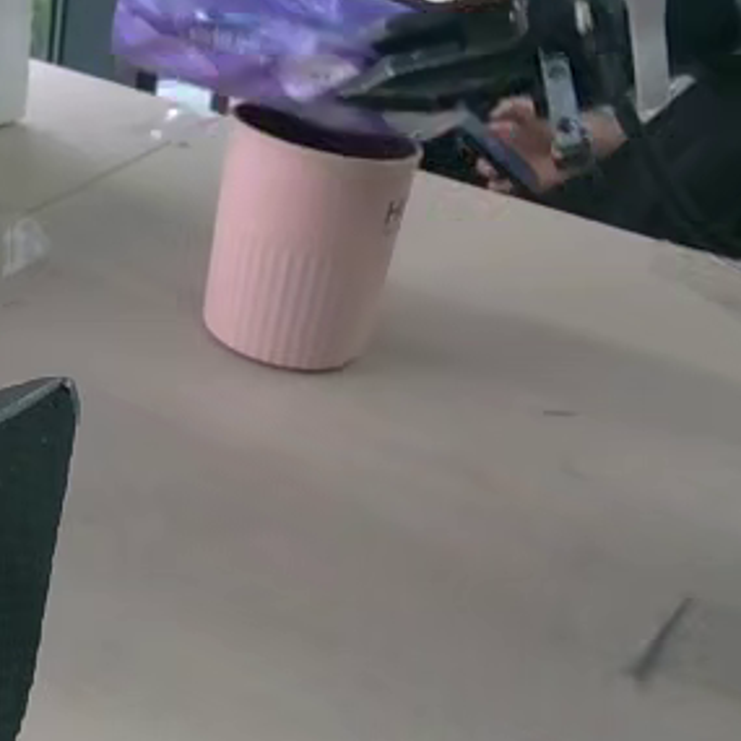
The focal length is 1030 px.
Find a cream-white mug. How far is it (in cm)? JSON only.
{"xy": [305, 240], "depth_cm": 40.2}
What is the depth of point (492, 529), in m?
0.361
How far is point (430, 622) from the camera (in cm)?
30.9
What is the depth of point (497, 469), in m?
0.398
